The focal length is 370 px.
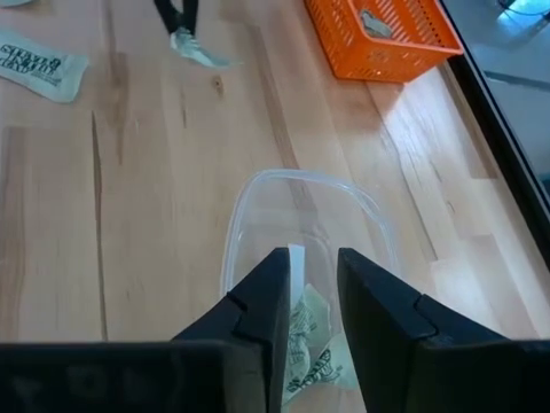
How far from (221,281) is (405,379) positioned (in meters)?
0.157

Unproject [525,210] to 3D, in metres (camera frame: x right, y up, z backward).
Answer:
(0.236, -0.004, -0.341)

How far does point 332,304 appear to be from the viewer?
23.4 cm

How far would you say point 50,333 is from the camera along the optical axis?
0.175 metres

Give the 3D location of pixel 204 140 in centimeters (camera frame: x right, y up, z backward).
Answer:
(-4.6, 4.4, -24.9)

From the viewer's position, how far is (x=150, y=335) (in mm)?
189

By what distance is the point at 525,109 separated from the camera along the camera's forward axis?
214.6cm

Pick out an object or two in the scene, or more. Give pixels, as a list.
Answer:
- clear round plastic tub (306,234)

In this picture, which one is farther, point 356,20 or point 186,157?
point 356,20

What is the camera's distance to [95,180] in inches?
8.33

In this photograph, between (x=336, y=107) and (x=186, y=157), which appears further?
(x=336, y=107)

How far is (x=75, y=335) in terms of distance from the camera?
178 mm

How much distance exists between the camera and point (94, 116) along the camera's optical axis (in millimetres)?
228

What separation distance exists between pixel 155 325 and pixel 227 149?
11.9 cm

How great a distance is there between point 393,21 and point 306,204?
0.239 meters

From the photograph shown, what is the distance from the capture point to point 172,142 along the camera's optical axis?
24.0cm

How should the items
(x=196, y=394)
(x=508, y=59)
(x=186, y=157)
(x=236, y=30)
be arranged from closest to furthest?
(x=196, y=394) → (x=186, y=157) → (x=236, y=30) → (x=508, y=59)

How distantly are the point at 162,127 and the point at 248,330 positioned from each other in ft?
0.671
